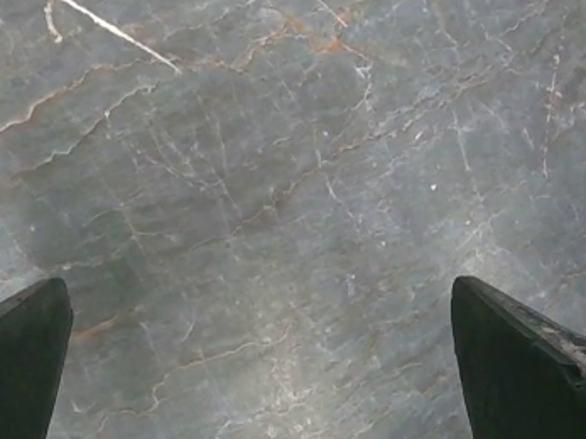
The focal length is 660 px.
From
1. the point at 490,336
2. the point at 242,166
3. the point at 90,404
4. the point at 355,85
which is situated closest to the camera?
the point at 490,336

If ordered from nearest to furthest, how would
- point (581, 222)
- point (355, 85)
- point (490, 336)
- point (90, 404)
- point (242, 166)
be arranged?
point (490, 336)
point (90, 404)
point (242, 166)
point (355, 85)
point (581, 222)

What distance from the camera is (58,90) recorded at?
11.17 inches

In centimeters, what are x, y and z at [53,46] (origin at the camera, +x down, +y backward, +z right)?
(-7.7, -28.5, -10.6)

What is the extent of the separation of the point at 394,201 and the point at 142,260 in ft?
0.414

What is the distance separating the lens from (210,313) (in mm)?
296

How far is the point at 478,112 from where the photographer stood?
35.1 centimetres

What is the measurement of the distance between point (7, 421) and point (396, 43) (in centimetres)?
27.9

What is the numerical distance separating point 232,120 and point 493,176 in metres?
0.142

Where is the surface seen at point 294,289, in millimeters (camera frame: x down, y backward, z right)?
(33, -309, 1)

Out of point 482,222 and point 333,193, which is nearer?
point 333,193

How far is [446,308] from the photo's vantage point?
33.3 centimetres

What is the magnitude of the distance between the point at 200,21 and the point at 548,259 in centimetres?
21.8

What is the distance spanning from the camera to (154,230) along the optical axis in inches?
11.48

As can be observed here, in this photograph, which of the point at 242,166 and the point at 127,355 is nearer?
the point at 127,355

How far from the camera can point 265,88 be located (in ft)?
1.032

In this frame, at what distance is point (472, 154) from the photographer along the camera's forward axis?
0.347 metres

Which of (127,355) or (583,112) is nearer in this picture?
(127,355)

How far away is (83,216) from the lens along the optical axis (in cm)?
28.2

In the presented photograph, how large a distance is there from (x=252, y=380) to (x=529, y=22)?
245 millimetres

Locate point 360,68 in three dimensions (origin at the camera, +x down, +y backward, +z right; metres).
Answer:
(-0.076, -0.331, 0.034)

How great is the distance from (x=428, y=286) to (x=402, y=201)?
0.044 m

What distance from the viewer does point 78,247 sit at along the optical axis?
0.281 m
